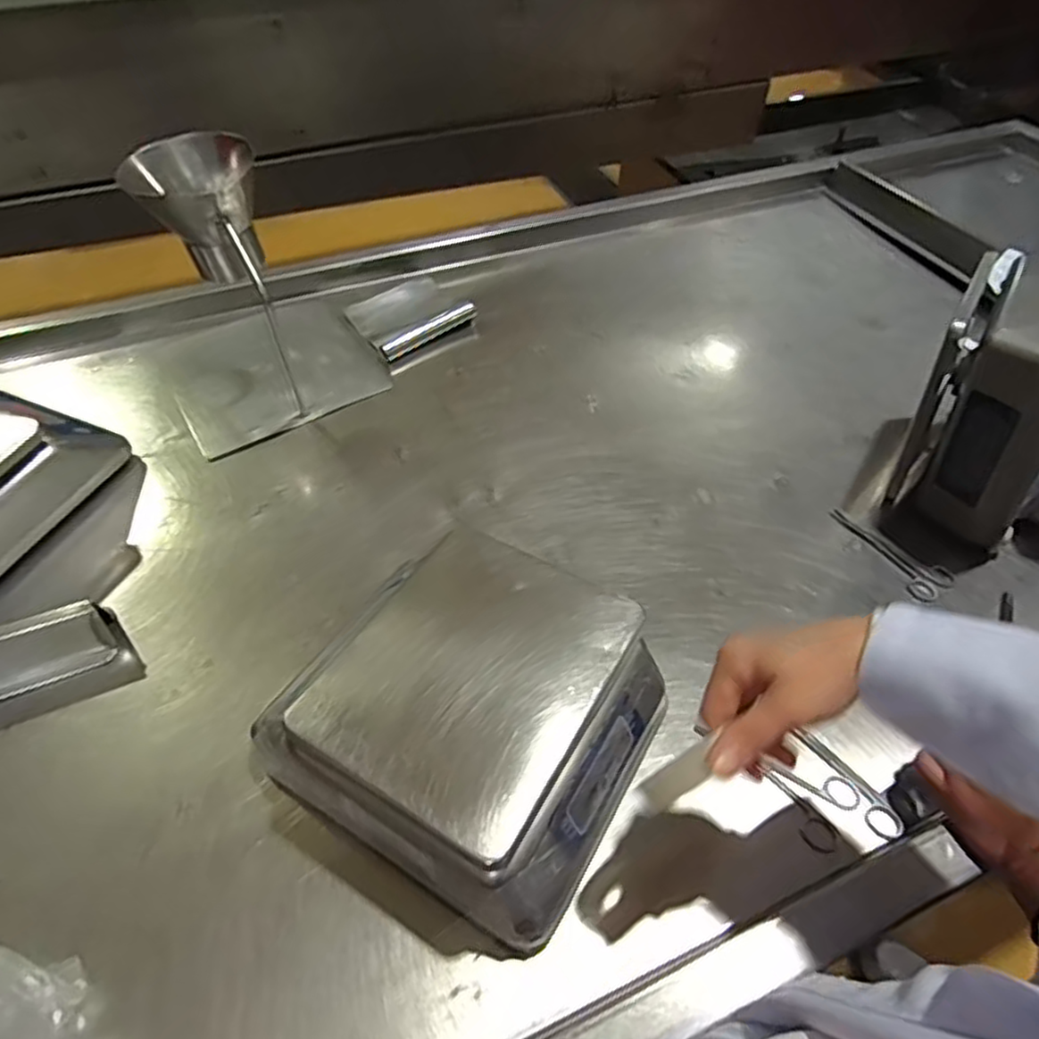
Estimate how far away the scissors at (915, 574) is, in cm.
73.7
